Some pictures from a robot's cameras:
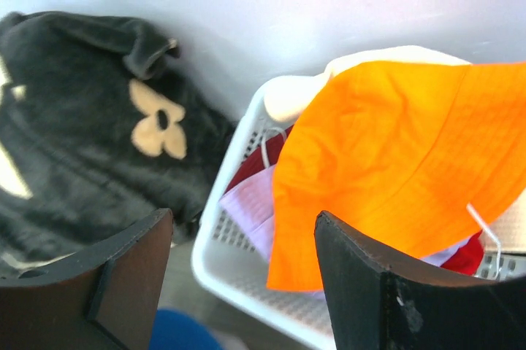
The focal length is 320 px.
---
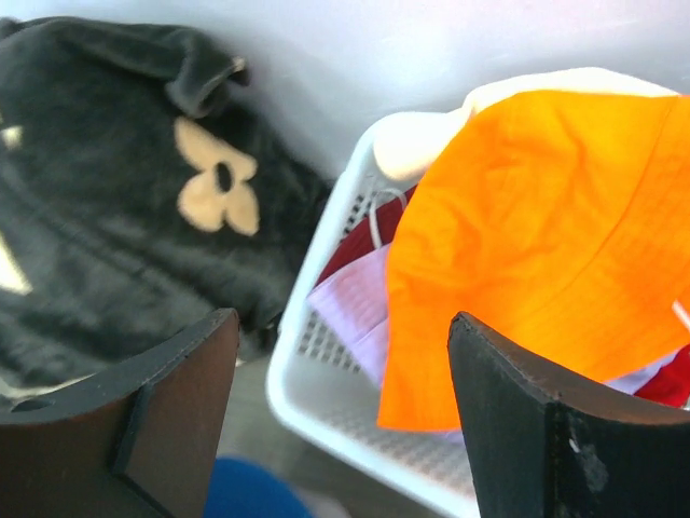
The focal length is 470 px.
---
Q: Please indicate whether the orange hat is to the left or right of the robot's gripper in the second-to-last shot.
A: right
